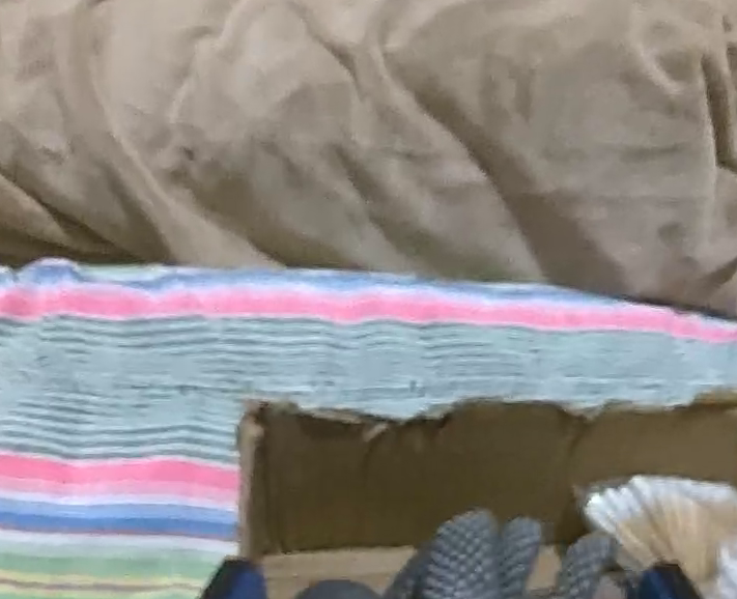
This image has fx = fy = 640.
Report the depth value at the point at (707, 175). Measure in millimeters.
~309 millimeters
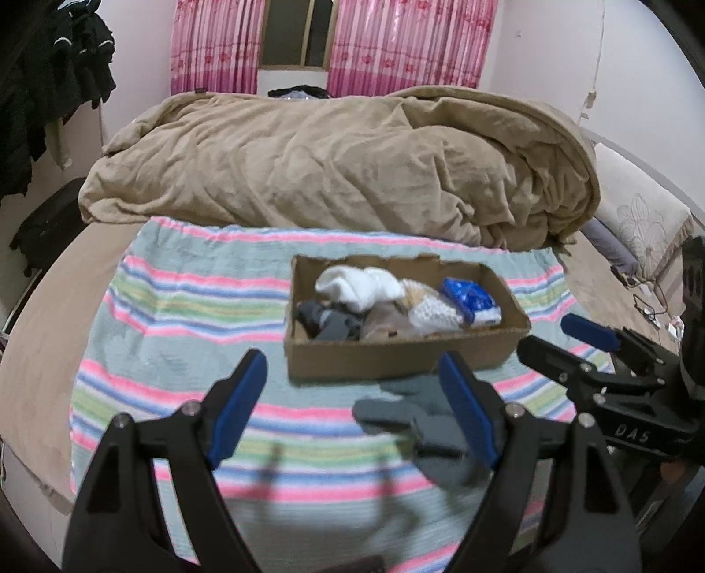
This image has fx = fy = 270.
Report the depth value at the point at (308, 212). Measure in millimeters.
~434 millimeters
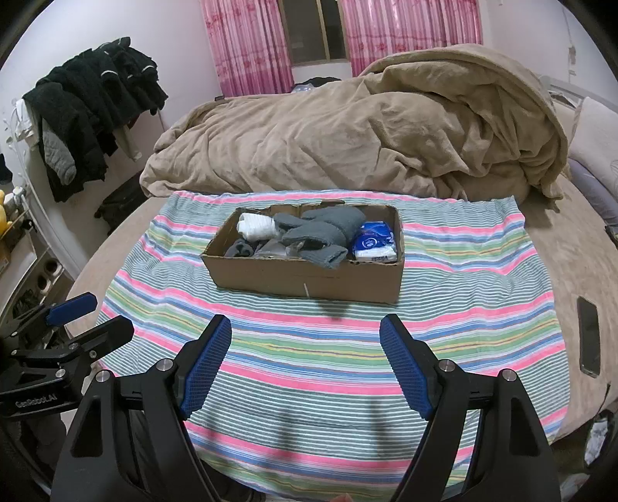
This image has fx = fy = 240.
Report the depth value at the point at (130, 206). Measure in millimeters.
~1214 millimeters
